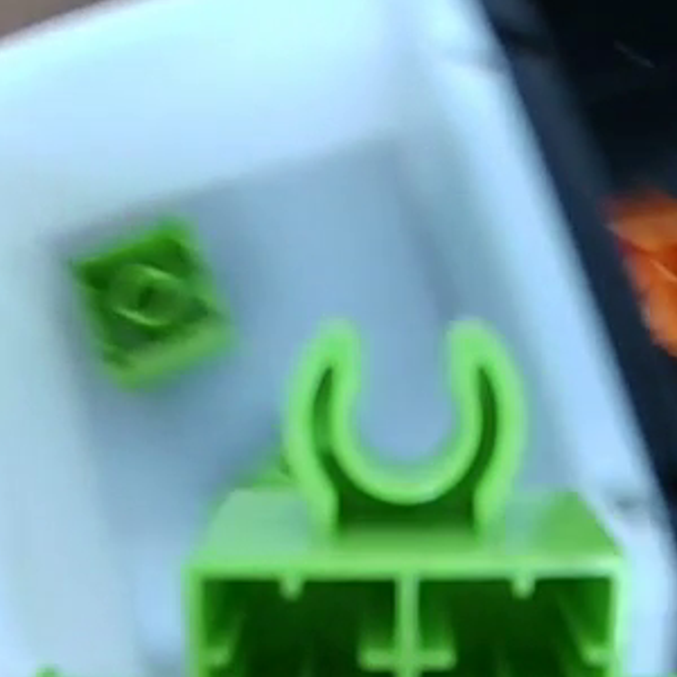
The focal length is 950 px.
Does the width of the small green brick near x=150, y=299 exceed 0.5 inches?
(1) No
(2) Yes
(2)
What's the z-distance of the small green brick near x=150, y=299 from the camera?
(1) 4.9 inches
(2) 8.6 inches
(2)
